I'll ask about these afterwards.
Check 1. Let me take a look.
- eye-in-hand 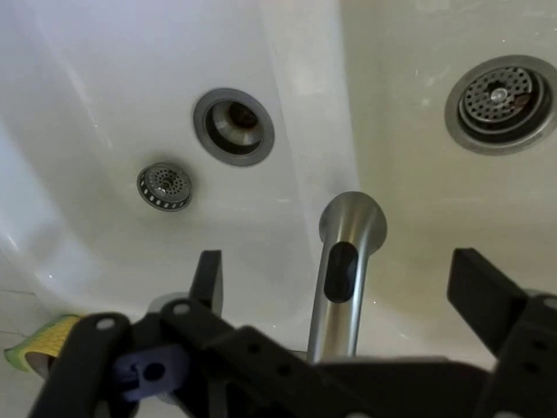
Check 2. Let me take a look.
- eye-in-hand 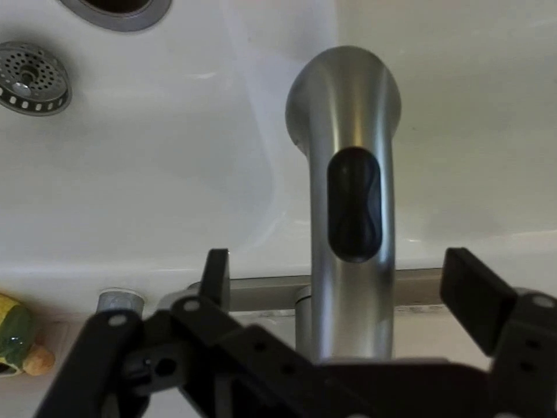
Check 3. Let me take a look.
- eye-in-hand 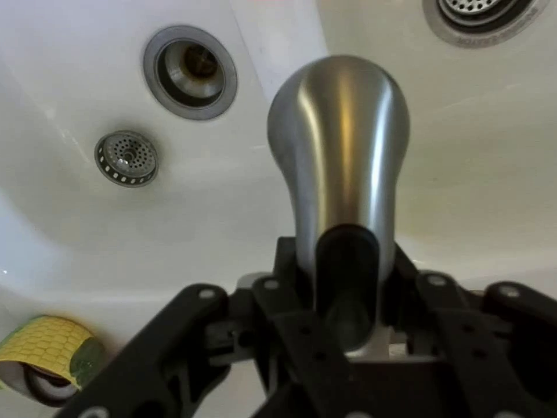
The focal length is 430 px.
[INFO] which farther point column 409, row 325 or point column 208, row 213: Point column 208, row 213.
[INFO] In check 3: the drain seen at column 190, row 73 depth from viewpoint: 19 inches.
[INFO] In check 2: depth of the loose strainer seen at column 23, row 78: 17 inches.
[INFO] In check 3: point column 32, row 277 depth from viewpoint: 19 inches.
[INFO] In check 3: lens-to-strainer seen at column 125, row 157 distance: 22 inches.
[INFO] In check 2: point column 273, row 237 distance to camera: 14 inches.
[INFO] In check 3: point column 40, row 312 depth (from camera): 19 inches.
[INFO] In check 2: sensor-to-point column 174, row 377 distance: 5 inches.
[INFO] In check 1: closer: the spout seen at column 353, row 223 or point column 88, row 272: The spout seen at column 353, row 223.
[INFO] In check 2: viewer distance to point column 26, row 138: 18 inches.
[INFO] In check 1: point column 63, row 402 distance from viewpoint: 3 inches.
